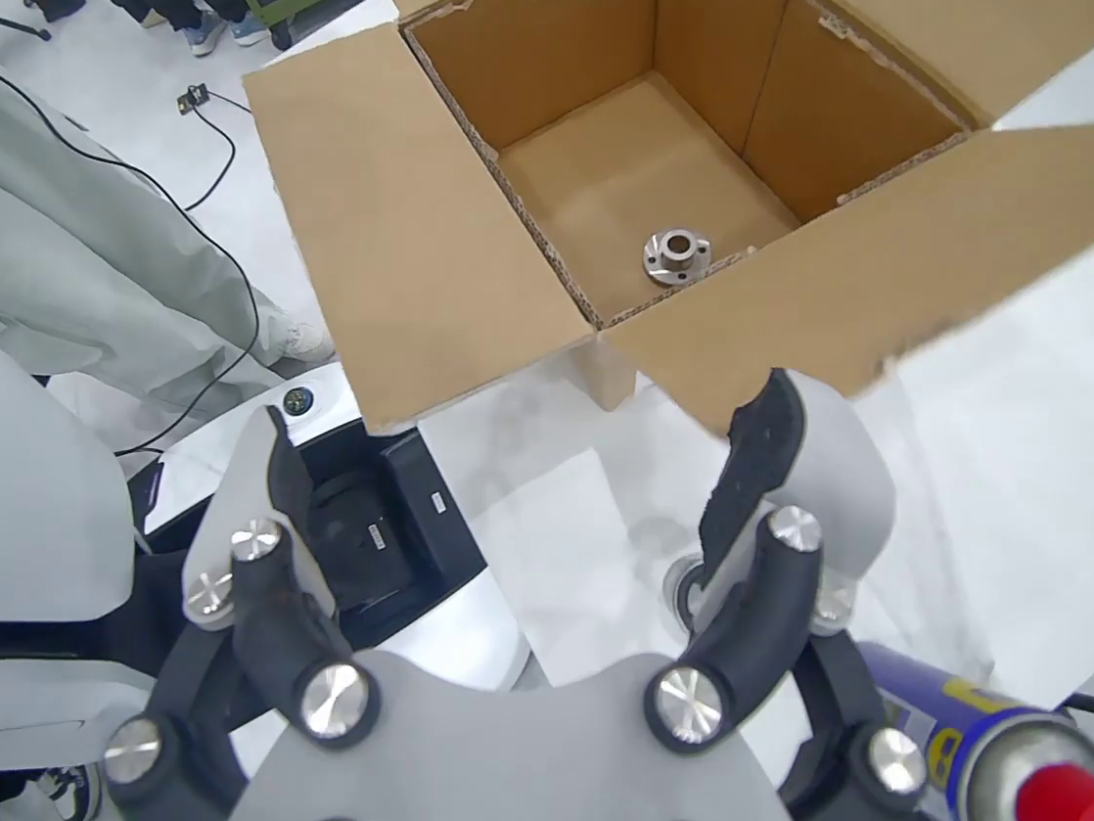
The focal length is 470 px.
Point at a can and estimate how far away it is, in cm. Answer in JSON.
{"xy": [999, 763], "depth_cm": 14.9}
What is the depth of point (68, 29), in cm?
202.4
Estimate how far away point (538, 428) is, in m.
0.398
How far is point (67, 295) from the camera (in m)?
0.601
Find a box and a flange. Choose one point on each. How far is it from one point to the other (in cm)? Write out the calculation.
Box: pixel (430, 205), depth ≈ 26.6 cm
Flange: pixel (673, 256), depth ≈ 37.6 cm
Offset across the image ≈ 17.5 cm
Depth offset = 37.6 - 26.6 = 11.0 cm
Total distance = sqrt(offset across the image^2 + depth offset^2) = sqrt(17.5^2 + 11.0^2) = 20.7 cm
